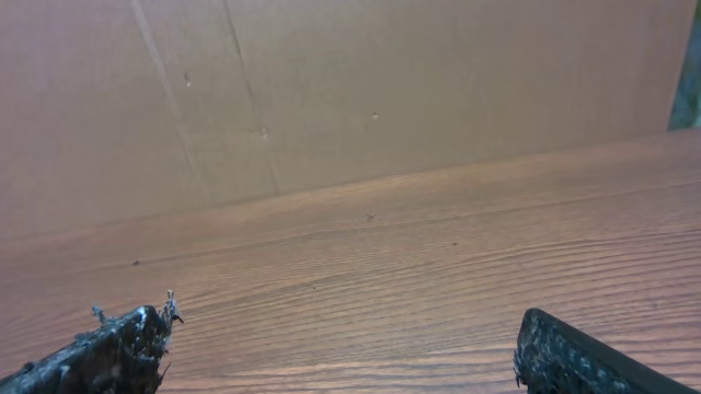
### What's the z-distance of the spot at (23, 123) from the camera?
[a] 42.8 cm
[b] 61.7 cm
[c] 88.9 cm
[b]

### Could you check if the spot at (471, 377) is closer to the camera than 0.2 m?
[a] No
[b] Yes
[a]

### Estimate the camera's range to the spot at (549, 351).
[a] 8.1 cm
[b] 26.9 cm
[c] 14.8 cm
[a]

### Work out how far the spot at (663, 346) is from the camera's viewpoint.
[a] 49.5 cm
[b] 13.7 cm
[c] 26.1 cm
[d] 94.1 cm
[c]

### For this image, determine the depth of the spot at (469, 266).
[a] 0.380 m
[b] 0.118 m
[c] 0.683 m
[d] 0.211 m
[a]

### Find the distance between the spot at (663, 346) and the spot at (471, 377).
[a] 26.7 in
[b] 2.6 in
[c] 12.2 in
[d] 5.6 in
[d]

